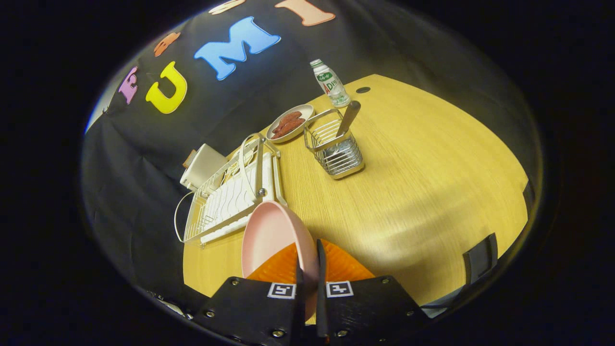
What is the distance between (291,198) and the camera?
30.7 cm

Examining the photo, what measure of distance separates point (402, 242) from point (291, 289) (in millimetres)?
155

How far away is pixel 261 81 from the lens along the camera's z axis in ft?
1.633

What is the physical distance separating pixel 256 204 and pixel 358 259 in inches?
6.98

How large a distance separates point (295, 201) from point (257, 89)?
1.840ft

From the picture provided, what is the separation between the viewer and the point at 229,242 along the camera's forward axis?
12.89 inches

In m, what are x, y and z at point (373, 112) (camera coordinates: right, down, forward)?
(0.152, -0.189, 0.334)

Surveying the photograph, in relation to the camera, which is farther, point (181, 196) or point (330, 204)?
point (181, 196)

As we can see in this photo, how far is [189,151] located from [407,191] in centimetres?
96.6

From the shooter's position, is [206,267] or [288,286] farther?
[206,267]

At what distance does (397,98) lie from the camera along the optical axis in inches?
12.54

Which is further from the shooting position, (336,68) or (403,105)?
(336,68)

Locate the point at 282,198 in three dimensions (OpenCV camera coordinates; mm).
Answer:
(-58, 44, 308)

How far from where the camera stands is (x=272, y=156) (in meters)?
0.422

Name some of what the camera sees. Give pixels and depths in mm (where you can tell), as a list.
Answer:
- wire basket (336,149)
- pink plate (271,235)
- drink bottle (330,83): 347 mm
- white dish rack (230,197): 432 mm
- spoon (348,117): 159 mm
- counter (408,192): 187 mm

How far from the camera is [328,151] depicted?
238 millimetres

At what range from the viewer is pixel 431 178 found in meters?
0.177

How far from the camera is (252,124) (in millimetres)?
650
